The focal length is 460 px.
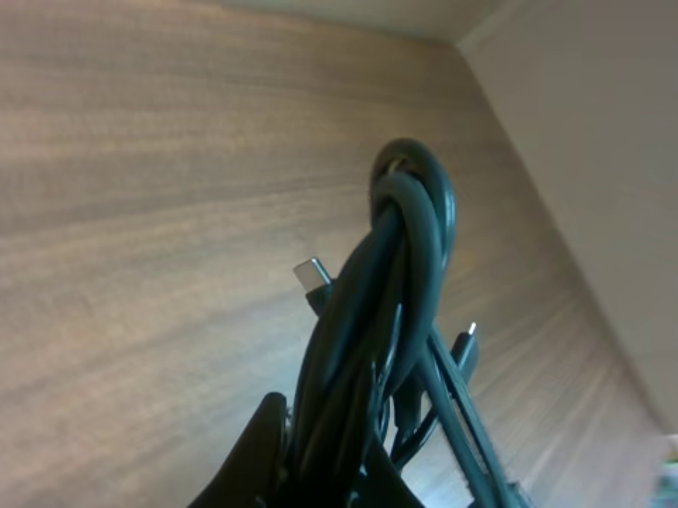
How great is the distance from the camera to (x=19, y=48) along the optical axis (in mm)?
330

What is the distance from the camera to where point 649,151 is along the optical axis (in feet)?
2.436

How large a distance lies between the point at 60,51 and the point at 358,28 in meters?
0.435

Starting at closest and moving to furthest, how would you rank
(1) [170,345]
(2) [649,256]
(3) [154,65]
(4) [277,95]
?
(1) [170,345]
(3) [154,65]
(4) [277,95]
(2) [649,256]

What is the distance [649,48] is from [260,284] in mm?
712

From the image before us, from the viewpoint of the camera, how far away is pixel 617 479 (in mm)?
635

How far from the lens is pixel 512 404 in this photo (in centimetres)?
54.8

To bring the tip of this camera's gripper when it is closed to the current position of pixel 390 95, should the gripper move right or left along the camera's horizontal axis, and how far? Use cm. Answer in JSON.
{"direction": "right", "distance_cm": 7.8}

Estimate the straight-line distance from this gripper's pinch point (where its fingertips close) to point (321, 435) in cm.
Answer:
1.8

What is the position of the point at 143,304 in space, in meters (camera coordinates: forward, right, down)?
(0.318, -0.140, 0.036)

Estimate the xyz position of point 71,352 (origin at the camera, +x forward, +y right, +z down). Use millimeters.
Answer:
(277, -169, 62)

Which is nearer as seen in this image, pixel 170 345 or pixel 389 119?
pixel 170 345

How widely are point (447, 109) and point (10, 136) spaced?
0.616 m

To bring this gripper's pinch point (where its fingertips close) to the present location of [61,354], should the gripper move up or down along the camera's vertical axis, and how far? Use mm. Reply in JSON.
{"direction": "down", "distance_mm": 29}

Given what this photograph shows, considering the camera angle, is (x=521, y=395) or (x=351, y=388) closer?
(x=351, y=388)

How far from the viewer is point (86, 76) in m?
0.358

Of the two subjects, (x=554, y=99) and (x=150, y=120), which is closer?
(x=150, y=120)

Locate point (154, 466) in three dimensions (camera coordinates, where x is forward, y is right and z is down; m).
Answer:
(0.283, -0.117, 0.135)

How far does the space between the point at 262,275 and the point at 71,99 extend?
0.670 ft

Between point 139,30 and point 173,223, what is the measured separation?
0.196 meters

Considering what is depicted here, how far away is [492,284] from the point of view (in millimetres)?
623

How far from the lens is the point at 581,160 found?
80.7 cm

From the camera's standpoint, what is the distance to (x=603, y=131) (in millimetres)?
777

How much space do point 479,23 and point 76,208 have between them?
806 mm

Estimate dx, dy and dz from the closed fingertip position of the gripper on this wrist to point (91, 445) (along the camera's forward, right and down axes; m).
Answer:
(0.170, -0.143, 0.081)

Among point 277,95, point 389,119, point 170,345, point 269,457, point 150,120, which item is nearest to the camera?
point 269,457

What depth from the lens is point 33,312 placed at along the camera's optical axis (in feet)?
0.891
